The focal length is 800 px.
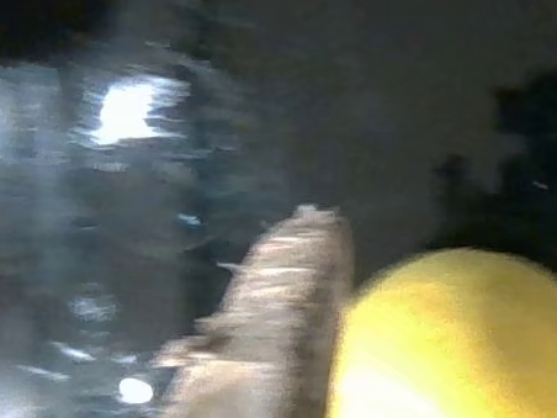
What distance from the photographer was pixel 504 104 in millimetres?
191

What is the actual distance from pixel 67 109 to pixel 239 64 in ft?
0.165

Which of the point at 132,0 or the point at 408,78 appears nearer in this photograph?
the point at 408,78

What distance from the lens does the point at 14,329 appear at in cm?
24.4

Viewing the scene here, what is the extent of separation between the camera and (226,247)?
0.218m

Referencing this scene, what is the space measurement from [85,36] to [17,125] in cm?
3.2

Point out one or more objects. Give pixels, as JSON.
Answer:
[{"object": "tennis ball", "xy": [470, 398]}]

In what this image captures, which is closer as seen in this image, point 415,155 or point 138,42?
point 415,155

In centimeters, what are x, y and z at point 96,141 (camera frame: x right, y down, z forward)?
(-4.7, -1.7, 22.9)

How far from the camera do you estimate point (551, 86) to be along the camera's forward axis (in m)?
0.187

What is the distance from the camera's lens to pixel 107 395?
0.236 m

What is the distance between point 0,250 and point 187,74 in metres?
0.075

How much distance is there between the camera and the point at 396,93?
200 millimetres

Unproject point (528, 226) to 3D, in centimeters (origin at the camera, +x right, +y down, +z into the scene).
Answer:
(6.2, 0.4, 19.2)

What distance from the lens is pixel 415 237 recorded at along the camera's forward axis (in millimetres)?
202

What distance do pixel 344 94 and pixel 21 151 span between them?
9.2 centimetres

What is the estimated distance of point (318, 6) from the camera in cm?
20.4
